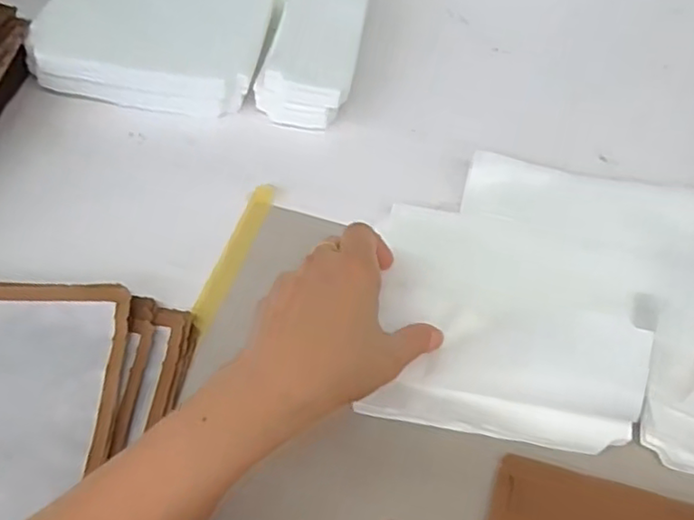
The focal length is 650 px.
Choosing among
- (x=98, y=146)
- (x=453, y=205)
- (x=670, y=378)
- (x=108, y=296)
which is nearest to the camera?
(x=670, y=378)

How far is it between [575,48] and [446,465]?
1.104 ft

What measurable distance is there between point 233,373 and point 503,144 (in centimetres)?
27.4

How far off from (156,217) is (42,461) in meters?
0.18

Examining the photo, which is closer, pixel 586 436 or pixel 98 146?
pixel 586 436

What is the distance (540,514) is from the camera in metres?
0.33

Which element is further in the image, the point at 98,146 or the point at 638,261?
the point at 98,146

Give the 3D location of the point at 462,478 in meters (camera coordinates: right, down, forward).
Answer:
(0.063, 0.119, 0.344)

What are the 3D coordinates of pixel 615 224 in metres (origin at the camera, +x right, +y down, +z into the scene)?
(0.172, -0.022, 0.412)

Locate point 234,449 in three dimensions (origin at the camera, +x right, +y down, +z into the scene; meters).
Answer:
(-0.047, 0.081, 0.274)

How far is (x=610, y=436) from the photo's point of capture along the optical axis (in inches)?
13.46

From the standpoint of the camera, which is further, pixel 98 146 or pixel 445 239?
pixel 98 146

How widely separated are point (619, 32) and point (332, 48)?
0.738 ft

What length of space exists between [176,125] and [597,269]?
1.019 ft

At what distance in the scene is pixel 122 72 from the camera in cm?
49.2

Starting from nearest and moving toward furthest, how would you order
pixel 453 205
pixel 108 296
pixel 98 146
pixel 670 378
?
pixel 670 378 < pixel 108 296 < pixel 453 205 < pixel 98 146

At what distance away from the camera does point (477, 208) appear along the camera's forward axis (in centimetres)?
42.6

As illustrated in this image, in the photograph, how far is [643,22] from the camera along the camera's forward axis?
519 mm

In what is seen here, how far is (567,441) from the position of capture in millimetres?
347

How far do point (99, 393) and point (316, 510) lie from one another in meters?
0.14

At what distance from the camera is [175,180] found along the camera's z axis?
469 mm

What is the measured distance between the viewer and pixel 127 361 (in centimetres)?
38.3

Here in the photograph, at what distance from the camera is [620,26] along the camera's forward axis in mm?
517
